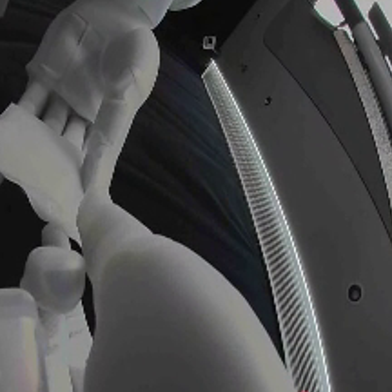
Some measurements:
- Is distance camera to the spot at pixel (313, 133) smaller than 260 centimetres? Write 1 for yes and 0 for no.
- 1
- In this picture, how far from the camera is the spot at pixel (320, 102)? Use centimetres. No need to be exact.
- 168 centimetres.
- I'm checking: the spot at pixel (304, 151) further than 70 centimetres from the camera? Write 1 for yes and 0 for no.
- 1
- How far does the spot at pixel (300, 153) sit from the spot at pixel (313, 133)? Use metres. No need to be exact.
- 0.14 metres.
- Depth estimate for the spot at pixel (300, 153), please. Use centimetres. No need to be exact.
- 170 centimetres.
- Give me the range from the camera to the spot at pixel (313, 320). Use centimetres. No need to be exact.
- 119 centimetres.
